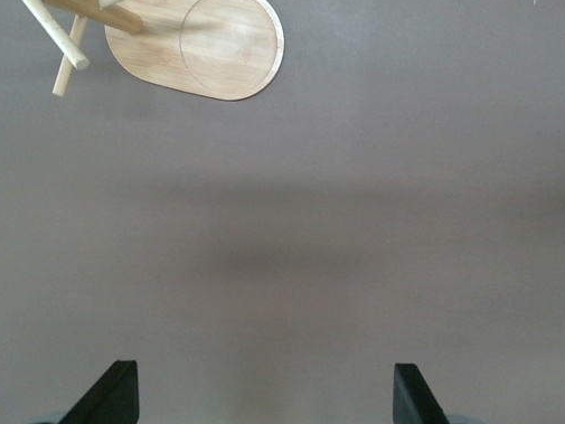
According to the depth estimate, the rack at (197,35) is 529 mm from the camera.
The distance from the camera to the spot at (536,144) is 555 mm.
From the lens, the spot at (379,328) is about 637 mm away.
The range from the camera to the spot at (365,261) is 608 mm.
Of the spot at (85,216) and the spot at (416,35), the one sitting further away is the spot at (85,216).
